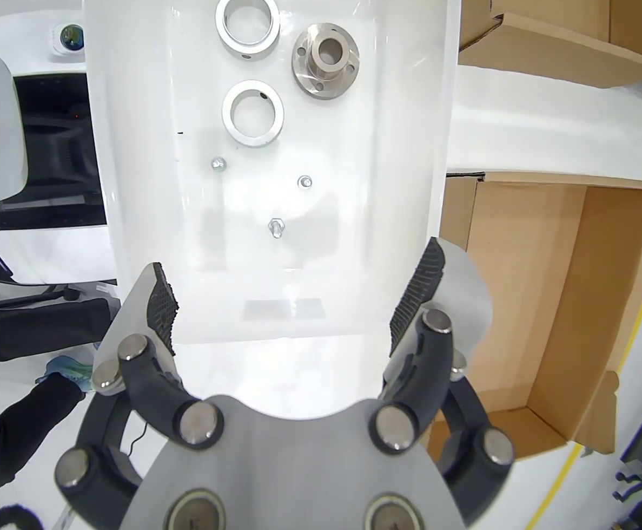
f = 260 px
additional distance the spot at pixel (73, 196) beyond the spot at pixel (219, 221) (centimeters)	31
the hub at pixel (326, 60) camera range (centimeters)	19
the spot at pixel (505, 265) vs the spot at pixel (546, 23) closest	spot at pixel (546, 23)
range to the spot at pixel (485, 272) (centimeters)	30
farthest of the spot at pixel (64, 438) and the spot at pixel (297, 61)	spot at pixel (64, 438)
direct distance the hub at pixel (326, 60)–the spot at pixel (546, 23) (centimeters)	16
